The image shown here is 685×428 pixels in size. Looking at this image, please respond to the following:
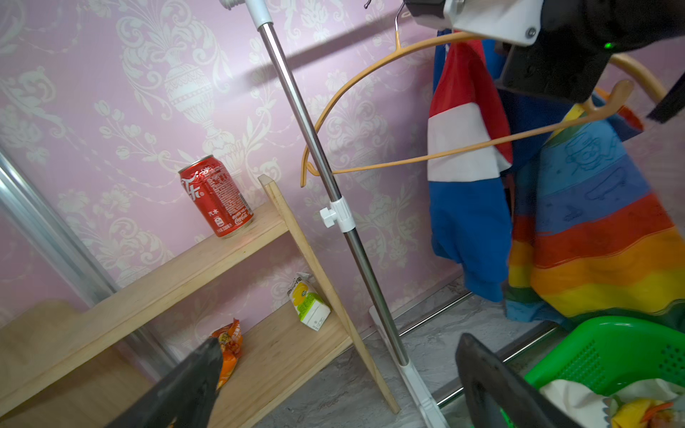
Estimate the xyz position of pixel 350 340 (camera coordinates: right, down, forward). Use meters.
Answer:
(0.018, 0.201, 0.398)

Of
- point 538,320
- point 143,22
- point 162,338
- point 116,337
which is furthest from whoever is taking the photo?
point 162,338

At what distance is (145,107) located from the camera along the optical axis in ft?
1.463

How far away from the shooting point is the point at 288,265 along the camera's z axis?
1.938ft

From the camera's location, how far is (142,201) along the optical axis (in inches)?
18.79

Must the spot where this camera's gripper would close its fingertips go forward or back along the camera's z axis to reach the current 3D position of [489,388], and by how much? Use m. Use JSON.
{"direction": "back", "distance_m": 0.020}

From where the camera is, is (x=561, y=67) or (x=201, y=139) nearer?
(x=561, y=67)

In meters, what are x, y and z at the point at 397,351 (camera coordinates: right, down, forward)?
(0.113, 0.259, 0.471)

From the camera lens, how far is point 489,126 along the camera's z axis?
28.3 centimetres

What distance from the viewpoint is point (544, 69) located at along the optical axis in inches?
6.79

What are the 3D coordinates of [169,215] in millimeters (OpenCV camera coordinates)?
(-352, 11, 496)

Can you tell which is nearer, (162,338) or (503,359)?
(503,359)

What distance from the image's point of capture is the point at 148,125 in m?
0.453

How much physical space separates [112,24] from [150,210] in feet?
1.013

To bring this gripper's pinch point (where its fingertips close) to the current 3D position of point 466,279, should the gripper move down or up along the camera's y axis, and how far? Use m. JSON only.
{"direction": "down", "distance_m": 0.056}

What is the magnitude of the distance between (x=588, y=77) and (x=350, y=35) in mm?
459

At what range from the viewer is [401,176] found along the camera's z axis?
62.1cm

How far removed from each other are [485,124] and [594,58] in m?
0.121

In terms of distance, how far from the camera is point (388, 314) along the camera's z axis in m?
0.443

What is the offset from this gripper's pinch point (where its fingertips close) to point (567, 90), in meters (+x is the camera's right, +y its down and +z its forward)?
(0.167, -0.133, 0.080)

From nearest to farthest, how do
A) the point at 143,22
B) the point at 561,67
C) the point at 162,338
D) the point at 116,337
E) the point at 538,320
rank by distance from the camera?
the point at 561,67
the point at 116,337
the point at 143,22
the point at 538,320
the point at 162,338

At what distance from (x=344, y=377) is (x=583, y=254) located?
1.701ft

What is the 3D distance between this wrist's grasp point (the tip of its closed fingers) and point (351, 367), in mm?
589

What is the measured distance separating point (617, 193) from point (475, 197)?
15.4cm

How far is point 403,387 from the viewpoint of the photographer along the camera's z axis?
1.655ft

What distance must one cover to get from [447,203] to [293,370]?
344 millimetres
